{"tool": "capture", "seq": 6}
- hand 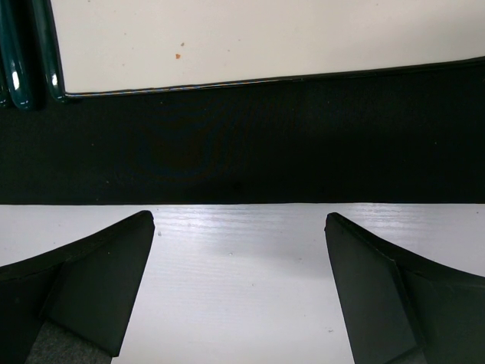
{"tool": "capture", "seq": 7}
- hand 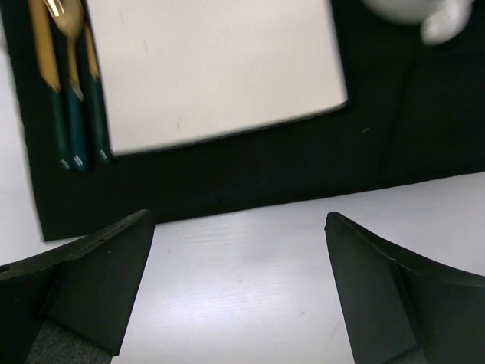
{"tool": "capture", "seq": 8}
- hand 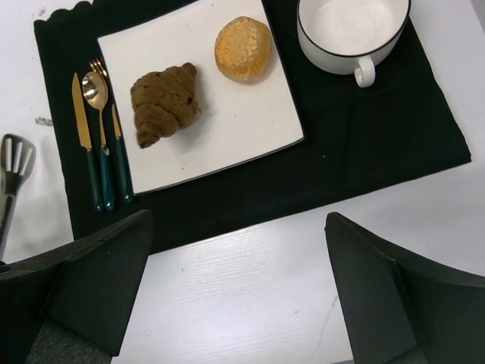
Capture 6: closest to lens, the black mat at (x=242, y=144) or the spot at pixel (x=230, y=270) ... The black mat at (x=242, y=144).
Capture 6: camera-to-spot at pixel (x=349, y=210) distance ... 181 mm.
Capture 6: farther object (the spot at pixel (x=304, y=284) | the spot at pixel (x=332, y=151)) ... The spot at pixel (x=304, y=284).
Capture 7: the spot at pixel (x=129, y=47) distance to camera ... 284 mm.
